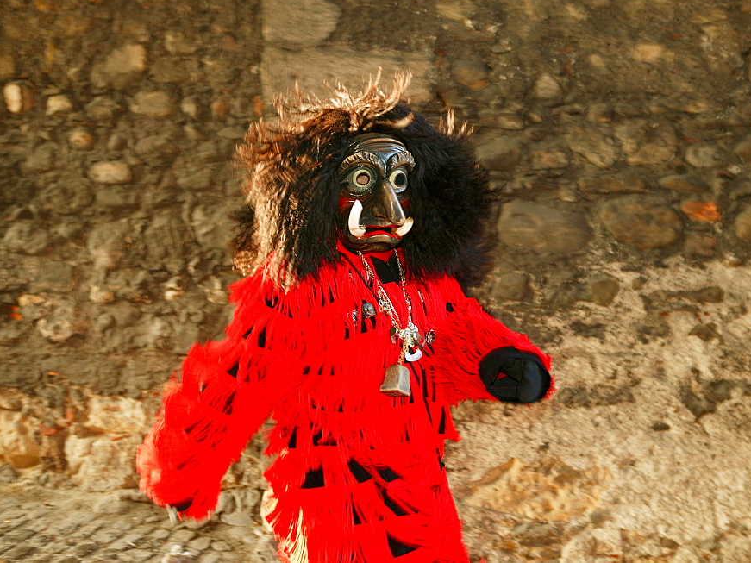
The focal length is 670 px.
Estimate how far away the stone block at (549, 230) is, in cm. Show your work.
Edges: (499, 218), (589, 239)
True size ≈ 28.3 cm
Size in the image = √((589 - 499)² + (239 - 218)²) = 92 px
Depth = focal length · true size / size in the image = 670 · 28.3 / 92 = 206.1 cm
